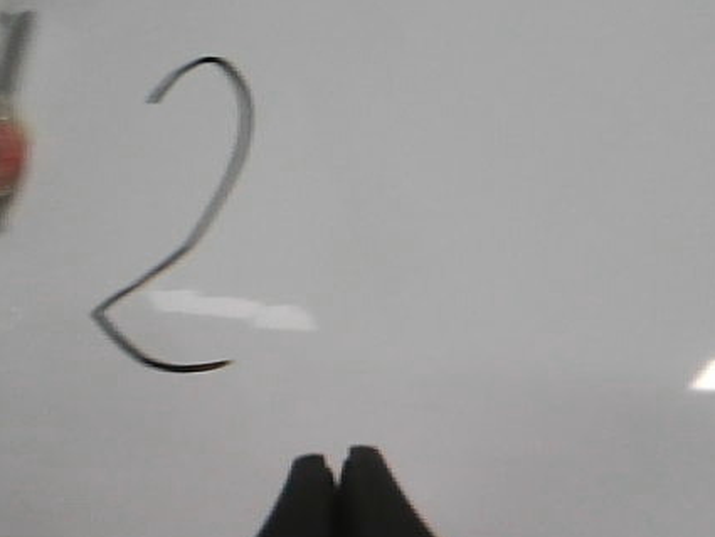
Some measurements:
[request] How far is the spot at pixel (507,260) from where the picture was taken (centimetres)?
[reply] approximately 24.5 centimetres
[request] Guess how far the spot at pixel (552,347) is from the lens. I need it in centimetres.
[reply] approximately 23.5 centimetres
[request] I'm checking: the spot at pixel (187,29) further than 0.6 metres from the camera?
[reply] no
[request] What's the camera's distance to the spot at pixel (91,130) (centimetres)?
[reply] approximately 32.2 centimetres
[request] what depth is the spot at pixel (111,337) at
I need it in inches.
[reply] approximately 11.8 inches
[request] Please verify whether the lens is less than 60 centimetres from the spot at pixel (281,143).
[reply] yes
